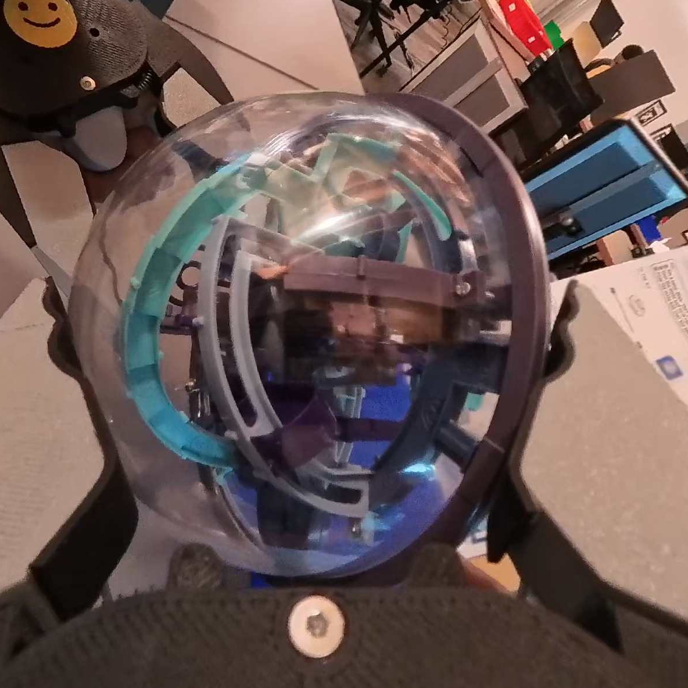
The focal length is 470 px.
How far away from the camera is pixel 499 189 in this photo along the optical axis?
11.3cm

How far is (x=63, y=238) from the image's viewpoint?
178 mm

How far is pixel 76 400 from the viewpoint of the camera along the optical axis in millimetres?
82

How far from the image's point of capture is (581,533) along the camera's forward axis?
0.223 ft

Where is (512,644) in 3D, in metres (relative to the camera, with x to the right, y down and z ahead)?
(0.017, 0.030, 0.053)

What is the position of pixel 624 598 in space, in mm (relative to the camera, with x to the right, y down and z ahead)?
(34, 30, 62)

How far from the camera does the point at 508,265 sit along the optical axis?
0.110 metres

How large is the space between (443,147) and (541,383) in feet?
0.221

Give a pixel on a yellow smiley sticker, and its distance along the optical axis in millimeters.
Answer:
(39, 15), 169 millimeters

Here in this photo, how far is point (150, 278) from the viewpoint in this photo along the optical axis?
0.378 ft

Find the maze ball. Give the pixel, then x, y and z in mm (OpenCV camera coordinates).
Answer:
[300, 350], at (-11, 0, 114)

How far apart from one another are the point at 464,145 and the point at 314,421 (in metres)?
0.081

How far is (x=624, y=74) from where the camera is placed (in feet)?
8.826

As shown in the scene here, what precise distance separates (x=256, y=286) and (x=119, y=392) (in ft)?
0.147

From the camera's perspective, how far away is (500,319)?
10.9 centimetres
